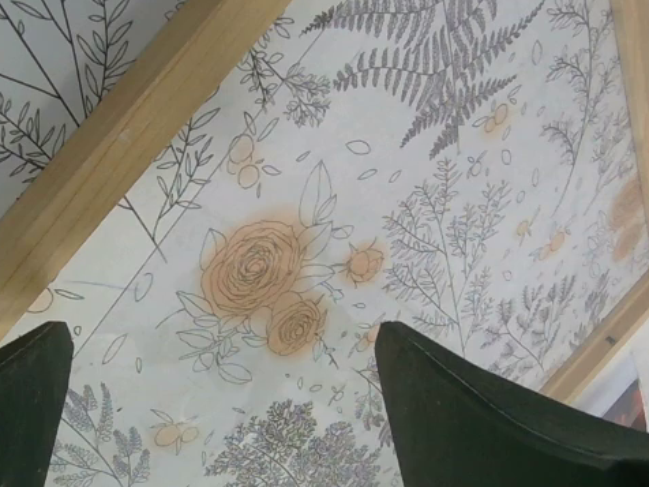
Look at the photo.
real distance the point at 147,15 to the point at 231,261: 8.7 cm
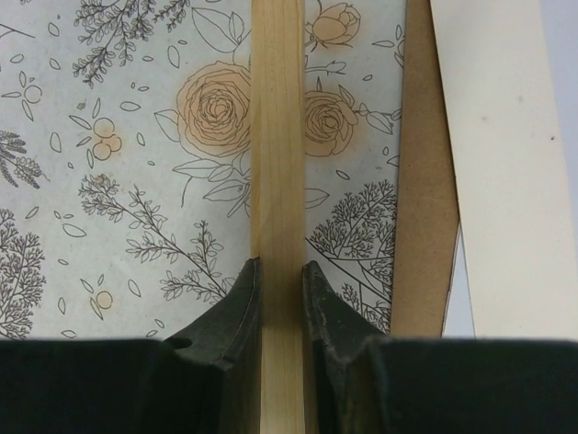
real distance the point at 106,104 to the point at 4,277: 8.6 cm
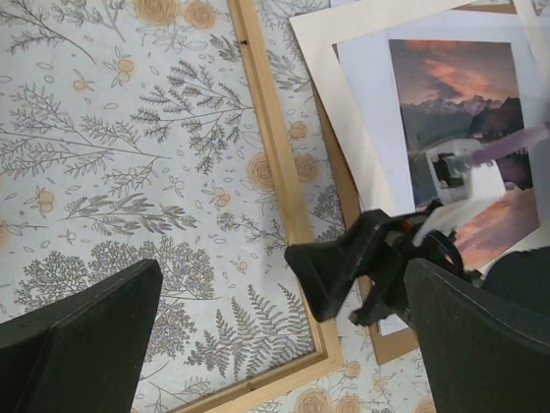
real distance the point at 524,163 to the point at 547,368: 55.8 cm
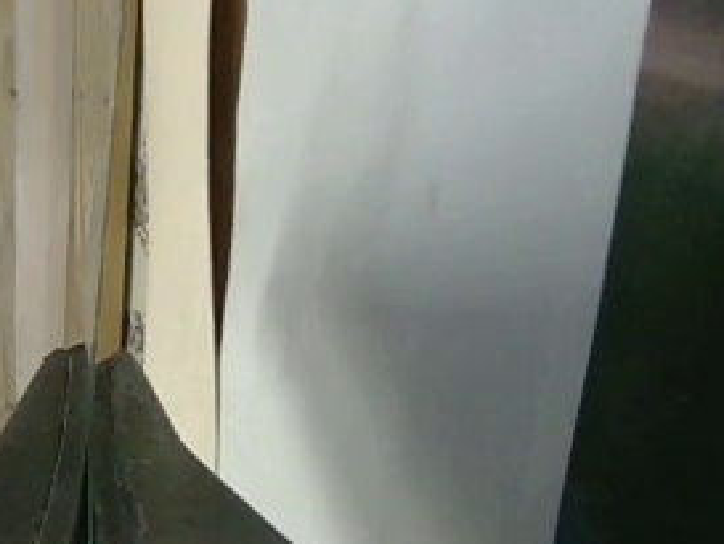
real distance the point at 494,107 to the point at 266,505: 7.5 cm
